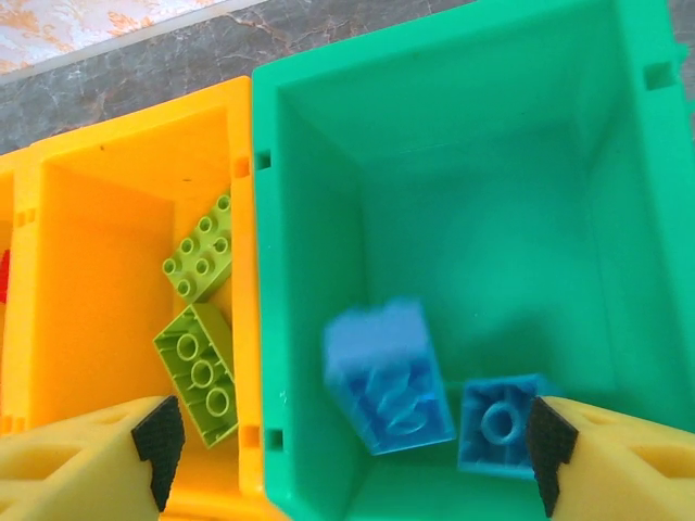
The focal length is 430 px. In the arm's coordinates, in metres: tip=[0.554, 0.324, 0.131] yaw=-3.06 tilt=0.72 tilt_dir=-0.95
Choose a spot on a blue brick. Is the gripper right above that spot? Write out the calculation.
Blue brick: pixel (386, 375)
Where the gripper would land: (420, 382)
Offset right in the image ≈ -0.011 m
Offset up in the image ≈ 0.002 m
Image right, in the arm's axes = (cos(yaw), sin(yaw)) = (cos(-3.06), sin(-3.06)) = (-0.997, -0.082)
Image up, in the arm's axes = (-sin(yaw), cos(yaw)) = (0.082, -0.997)
Move = offset right · image right + offset up · image up = -0.011 · (-0.997, -0.082) + 0.002 · (0.082, -0.997) = (0.011, -0.001) m
Target = tip + move = (0.554, 0.324) + (0.011, -0.001) = (0.565, 0.323) m
Length of the move = √(0.011² + (-0.001)²) = 0.011 m
Lined up (within 0.02 m)? 0.011 < 0.02, so yes
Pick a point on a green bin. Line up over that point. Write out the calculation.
Green bin: pixel (478, 141)
Where the gripper would land: (420, 382)
Offset right in the image ≈ 0.018 m
Offset up in the image ≈ 0.098 m
Image right, in the arm's axes = (cos(yaw), sin(yaw)) = (cos(-3.06), sin(-3.06)) = (-0.997, -0.082)
Image up, in the arm's axes = (-sin(yaw), cos(yaw)) = (0.082, -0.997)
Move = offset right · image right + offset up · image up = 0.018 · (-0.997, -0.082) + 0.098 · (0.082, -0.997) = (-0.010, -0.099) m
Target = tip + move = (0.554, 0.324) + (-0.010, -0.099) = (0.544, 0.225) m
Length of the move = √((-0.010)² + (-0.099)²) = 0.100 m
Lined up to begin with (within 0.02 m)? 0.100 ≥ 0.02, so no
